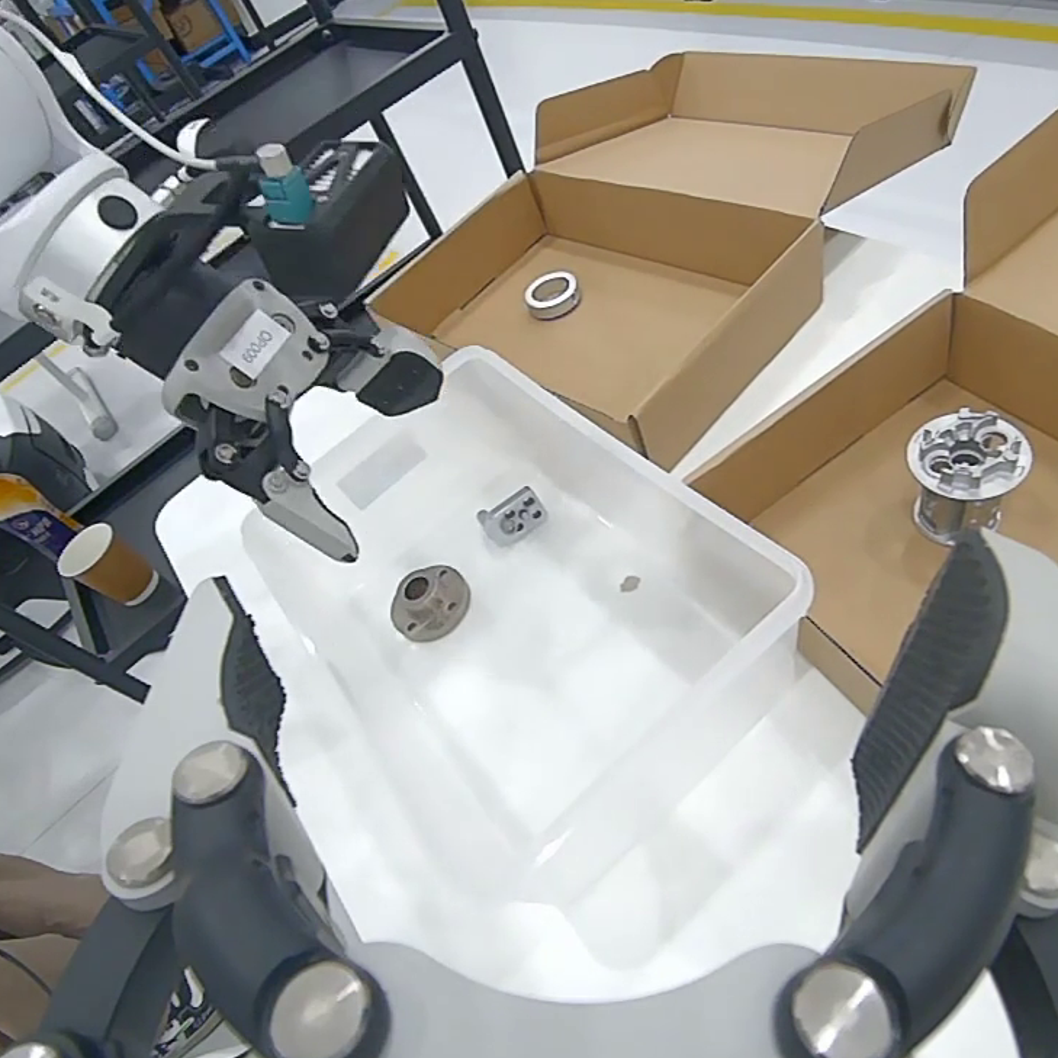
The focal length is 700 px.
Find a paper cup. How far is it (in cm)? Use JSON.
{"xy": [95, 558], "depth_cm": 83.7}
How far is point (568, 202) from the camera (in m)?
0.657
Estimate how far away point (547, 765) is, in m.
0.381
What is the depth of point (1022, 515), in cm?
38.5
